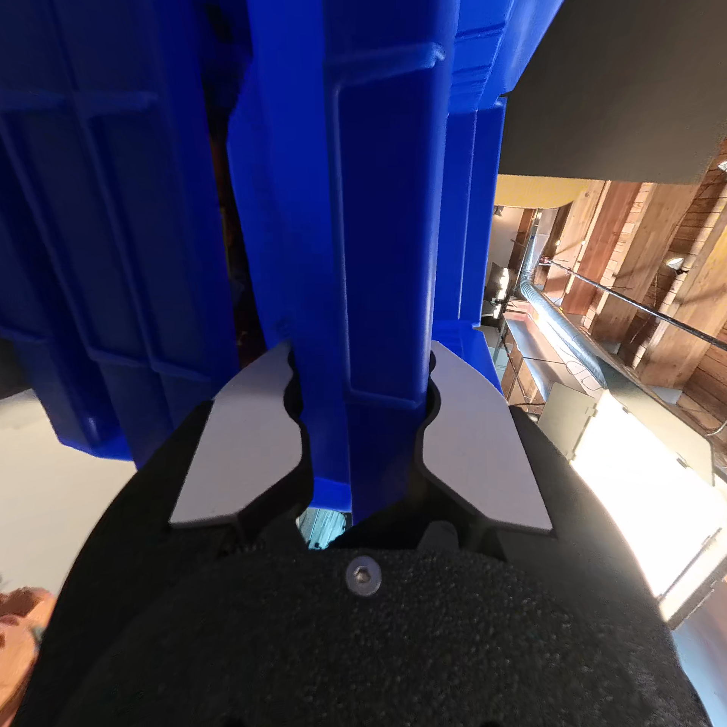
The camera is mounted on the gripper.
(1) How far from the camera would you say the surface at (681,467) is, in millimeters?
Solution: 362
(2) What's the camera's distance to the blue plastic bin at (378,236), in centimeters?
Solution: 7.1
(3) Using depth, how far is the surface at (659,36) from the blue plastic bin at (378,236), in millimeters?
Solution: 550
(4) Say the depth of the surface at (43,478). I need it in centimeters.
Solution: 17.5
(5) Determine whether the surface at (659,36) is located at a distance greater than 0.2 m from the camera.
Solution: Yes
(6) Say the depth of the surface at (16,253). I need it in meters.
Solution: 0.108
